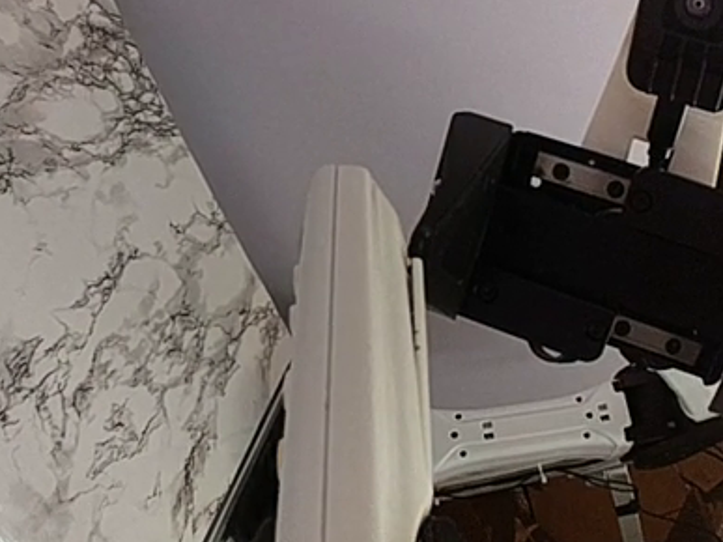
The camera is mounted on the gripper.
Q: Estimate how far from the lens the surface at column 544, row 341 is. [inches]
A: 8.2 inches
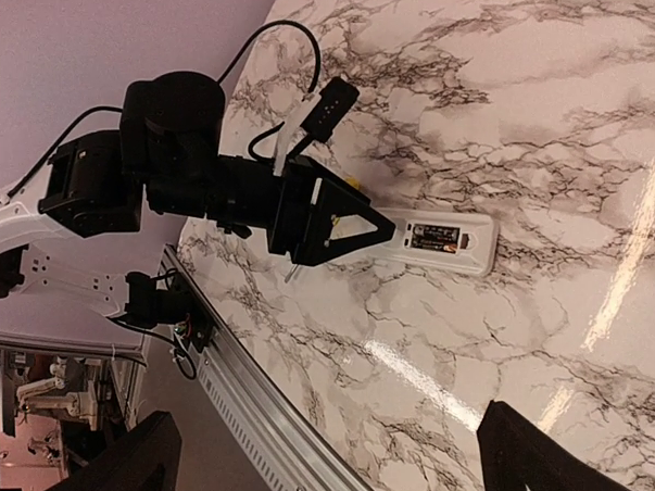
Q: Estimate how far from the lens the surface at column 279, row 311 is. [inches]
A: 18.4 inches
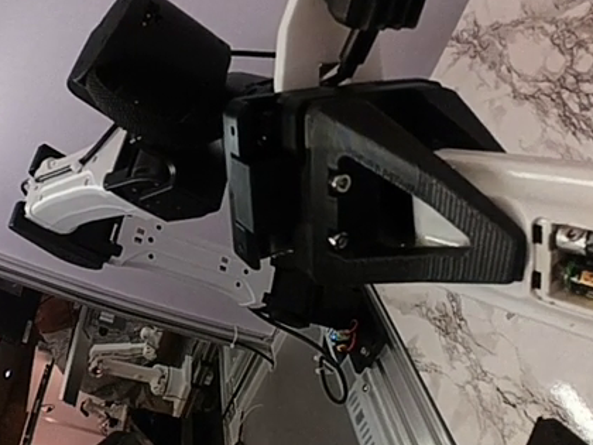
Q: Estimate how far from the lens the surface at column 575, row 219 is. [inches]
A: 4.2 inches
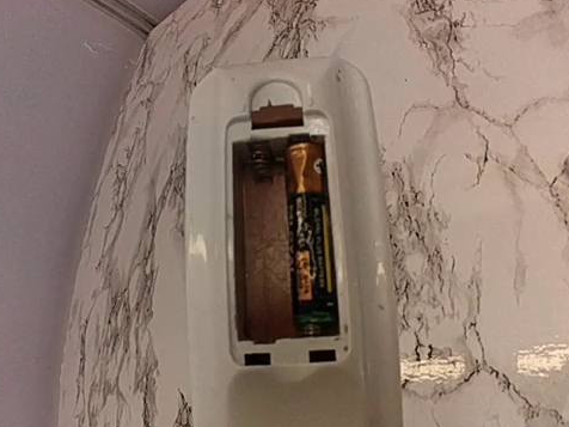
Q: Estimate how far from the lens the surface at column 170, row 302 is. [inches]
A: 12.8 inches
